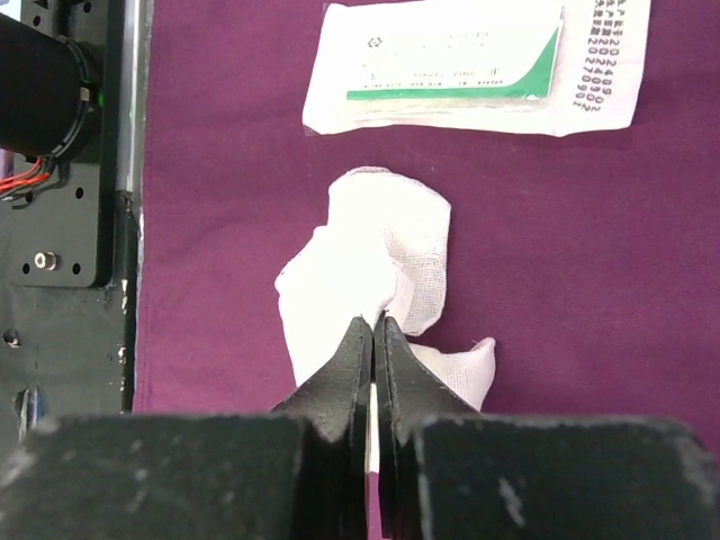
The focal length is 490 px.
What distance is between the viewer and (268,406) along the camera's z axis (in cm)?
21.7

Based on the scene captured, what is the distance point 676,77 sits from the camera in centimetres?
15.7

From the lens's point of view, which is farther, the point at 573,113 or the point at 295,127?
the point at 295,127

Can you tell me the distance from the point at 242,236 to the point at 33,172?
136 mm

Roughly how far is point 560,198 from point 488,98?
0.045 metres

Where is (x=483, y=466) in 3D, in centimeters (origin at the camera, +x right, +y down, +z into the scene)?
(0.8, 1.3, 3.1)

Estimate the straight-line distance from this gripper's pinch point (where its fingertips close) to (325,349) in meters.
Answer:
0.026

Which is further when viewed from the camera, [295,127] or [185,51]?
[185,51]

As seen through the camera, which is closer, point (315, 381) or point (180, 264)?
point (315, 381)

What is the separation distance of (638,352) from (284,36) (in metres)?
0.194

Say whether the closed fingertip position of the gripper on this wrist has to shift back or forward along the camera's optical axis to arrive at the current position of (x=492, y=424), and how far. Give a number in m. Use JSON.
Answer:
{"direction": "back", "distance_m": 0.116}

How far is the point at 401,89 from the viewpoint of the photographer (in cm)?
19.1

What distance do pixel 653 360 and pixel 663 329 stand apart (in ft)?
0.036

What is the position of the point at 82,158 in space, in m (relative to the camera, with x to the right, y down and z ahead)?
(-0.144, -0.058, 0.259)

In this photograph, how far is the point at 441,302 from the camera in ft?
0.598

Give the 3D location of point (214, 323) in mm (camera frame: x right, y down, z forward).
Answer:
(-68, 25, 230)

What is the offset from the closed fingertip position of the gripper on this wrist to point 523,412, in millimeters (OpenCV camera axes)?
(55, 34, 24)

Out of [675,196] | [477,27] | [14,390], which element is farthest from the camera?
[14,390]

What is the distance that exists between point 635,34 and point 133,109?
232mm

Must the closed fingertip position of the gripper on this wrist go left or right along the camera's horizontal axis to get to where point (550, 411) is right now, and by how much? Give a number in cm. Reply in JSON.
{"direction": "right", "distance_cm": 6.3}

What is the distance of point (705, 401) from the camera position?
0.493 feet

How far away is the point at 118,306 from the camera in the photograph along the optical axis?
257 mm

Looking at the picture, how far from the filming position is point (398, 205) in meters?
0.185

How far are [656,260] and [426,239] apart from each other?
0.257 ft

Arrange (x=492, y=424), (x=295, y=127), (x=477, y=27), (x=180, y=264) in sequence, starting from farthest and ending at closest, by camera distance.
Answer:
(x=180, y=264) > (x=295, y=127) > (x=477, y=27) > (x=492, y=424)

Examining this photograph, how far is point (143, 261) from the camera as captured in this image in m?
0.249

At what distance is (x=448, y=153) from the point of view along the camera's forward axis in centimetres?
18.8
